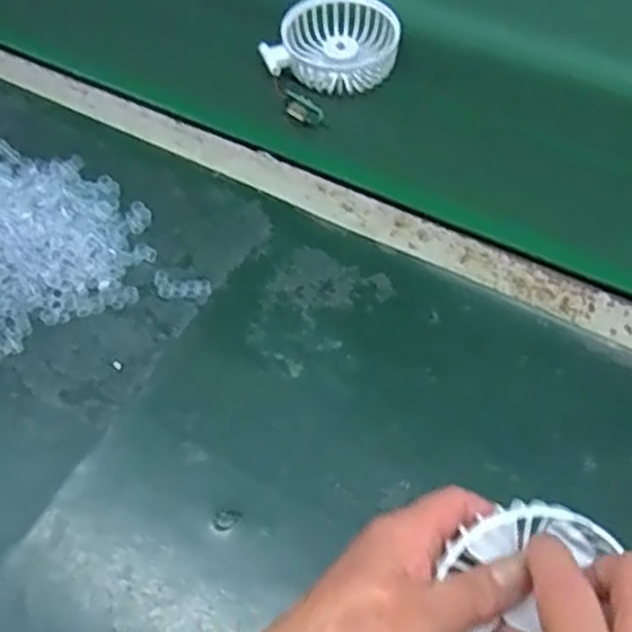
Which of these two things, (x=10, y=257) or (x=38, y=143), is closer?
(x=10, y=257)

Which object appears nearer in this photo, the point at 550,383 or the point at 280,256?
the point at 550,383

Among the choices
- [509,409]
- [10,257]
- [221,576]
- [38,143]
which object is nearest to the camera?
[221,576]

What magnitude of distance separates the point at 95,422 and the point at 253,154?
0.755 ft

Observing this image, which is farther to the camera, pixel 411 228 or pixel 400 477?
pixel 411 228

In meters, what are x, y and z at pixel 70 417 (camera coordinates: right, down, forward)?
(-0.143, 0.059, 0.451)

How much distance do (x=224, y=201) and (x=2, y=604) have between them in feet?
0.930

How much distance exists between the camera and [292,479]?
43.0cm

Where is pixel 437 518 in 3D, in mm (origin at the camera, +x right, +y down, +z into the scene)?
(54, 90, 340)

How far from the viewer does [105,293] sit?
0.491 meters

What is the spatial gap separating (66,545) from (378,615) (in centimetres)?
19.1

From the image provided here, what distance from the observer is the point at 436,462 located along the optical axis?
435mm

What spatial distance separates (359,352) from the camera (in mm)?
470

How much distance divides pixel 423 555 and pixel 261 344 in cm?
18.8

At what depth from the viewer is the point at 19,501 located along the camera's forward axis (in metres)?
0.426

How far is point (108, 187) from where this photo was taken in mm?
540

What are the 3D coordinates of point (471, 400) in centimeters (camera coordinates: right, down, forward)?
(9.1, 4.9, 45.2)

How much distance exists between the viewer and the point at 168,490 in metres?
0.426

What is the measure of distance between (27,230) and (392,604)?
34.7 centimetres

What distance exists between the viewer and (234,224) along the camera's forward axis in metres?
0.523

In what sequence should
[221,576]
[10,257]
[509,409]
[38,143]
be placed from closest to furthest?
[221,576], [509,409], [10,257], [38,143]

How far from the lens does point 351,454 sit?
437mm

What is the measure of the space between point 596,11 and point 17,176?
0.521 m
